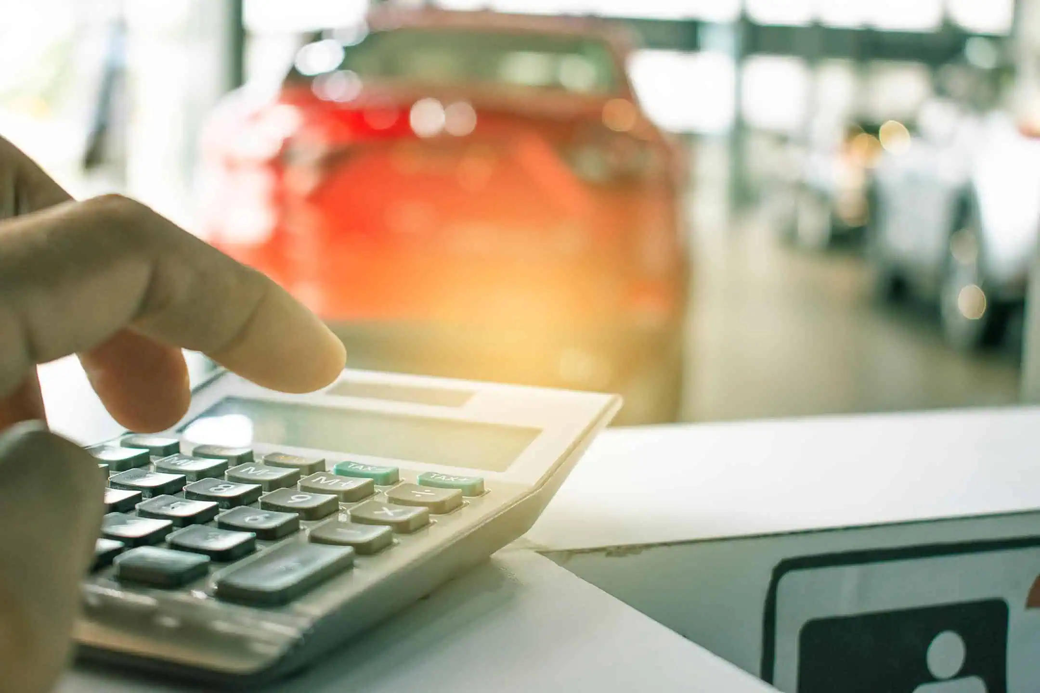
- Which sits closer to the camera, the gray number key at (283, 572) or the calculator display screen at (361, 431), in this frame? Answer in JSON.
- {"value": "gray number key"}
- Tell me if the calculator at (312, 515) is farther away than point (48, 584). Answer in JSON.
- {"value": true}
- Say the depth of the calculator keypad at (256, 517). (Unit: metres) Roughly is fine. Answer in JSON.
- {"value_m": 0.35}
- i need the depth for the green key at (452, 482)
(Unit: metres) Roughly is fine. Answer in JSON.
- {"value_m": 0.38}
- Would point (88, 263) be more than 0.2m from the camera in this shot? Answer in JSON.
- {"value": true}
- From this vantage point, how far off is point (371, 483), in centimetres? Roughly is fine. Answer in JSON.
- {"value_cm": 38}
